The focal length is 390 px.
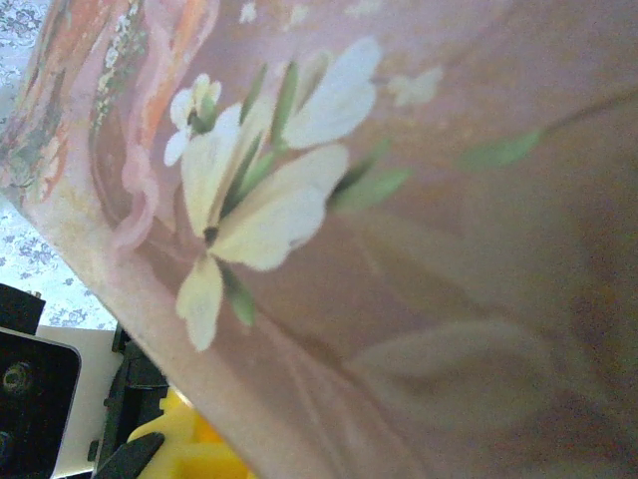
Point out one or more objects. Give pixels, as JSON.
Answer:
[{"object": "pink floral box", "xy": [399, 249]}]

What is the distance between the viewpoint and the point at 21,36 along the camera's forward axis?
0.484 meters

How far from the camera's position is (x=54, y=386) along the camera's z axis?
12.6cm

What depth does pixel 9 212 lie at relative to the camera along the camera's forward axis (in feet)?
1.689
